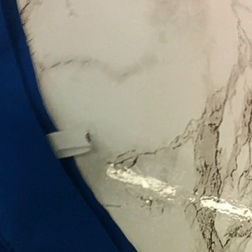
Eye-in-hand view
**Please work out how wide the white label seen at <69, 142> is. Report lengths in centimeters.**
Approximately 1.1 cm

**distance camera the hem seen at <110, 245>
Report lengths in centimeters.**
Approximately 10.0 cm

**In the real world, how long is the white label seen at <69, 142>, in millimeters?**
Approximately 17 mm

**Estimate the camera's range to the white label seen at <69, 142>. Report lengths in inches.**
Approximately 3.9 in

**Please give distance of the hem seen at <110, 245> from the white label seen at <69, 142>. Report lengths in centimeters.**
Approximately 4.8 cm

